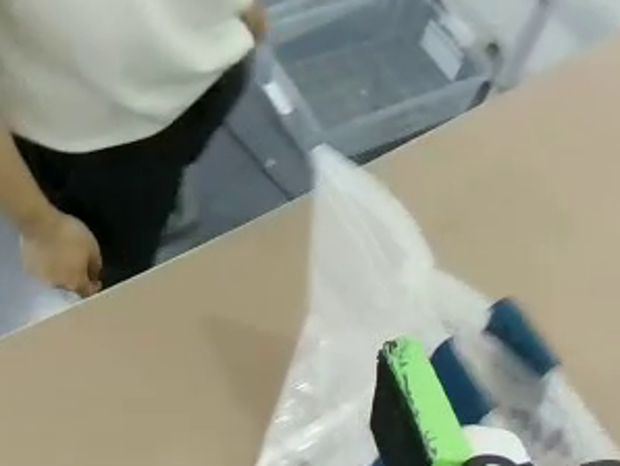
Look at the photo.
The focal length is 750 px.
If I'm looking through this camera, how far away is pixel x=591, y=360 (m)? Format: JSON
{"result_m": 0.621}
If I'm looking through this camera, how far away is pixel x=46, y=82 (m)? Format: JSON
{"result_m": 0.607}
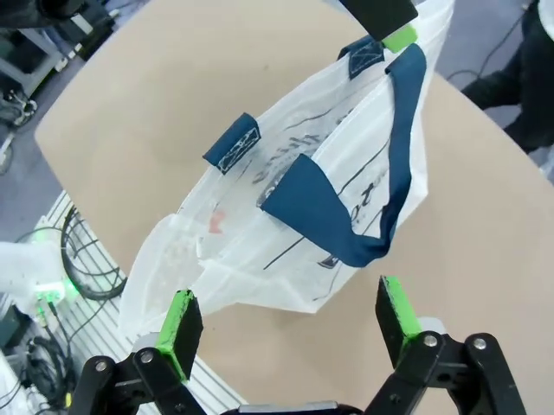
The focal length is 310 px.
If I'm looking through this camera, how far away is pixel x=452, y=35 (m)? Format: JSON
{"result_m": 1.362}
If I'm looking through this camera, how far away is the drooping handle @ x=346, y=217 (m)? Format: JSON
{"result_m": 0.223}
